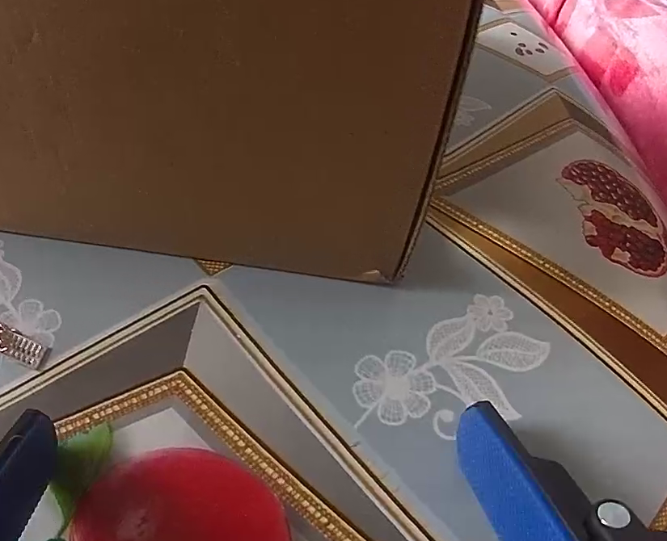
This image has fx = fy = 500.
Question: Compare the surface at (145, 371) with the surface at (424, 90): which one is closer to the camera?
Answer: surface at (424, 90)

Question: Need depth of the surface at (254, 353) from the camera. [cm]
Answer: 13.0

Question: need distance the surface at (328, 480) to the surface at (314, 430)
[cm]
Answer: 1.3

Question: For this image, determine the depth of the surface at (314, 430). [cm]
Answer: 11.8

